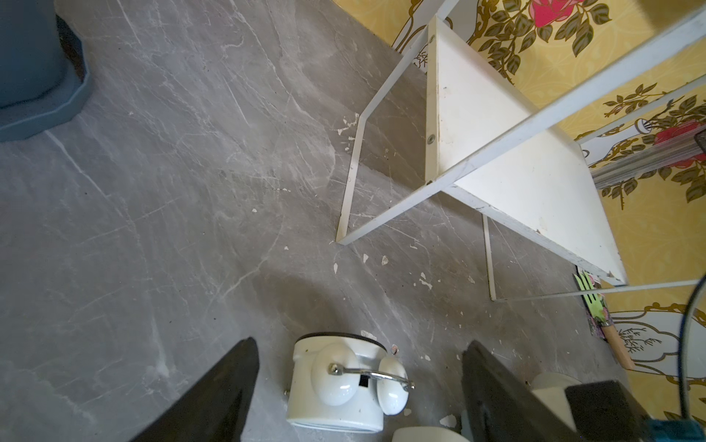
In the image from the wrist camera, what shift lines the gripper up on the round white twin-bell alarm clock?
Correction is 2 millimeters left and 75 millimeters down.

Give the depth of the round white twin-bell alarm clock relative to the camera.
Somewhere near 158 millimeters.

